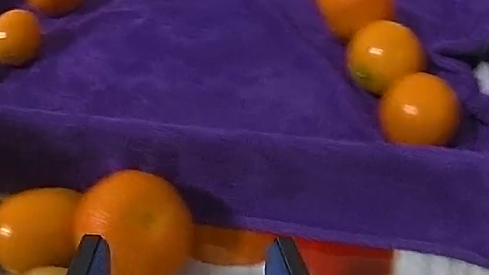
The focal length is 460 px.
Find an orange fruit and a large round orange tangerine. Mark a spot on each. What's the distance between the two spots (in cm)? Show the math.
Orange fruit: at (141, 217), depth ≈ 14.4 cm
Large round orange tangerine: at (421, 108), depth ≈ 15.7 cm
Gap across the image ≈ 10.8 cm
Depth gap = 15.7 - 14.4 = 1.3 cm
Total distance = √(gap across the image² + depth gap²) = √(10.8² + 1.3²) = 10.9 cm
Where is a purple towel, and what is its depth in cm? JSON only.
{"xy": [195, 68], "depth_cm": 23.1}
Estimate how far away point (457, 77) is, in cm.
18.5
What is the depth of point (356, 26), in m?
0.205
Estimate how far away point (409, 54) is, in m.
0.180
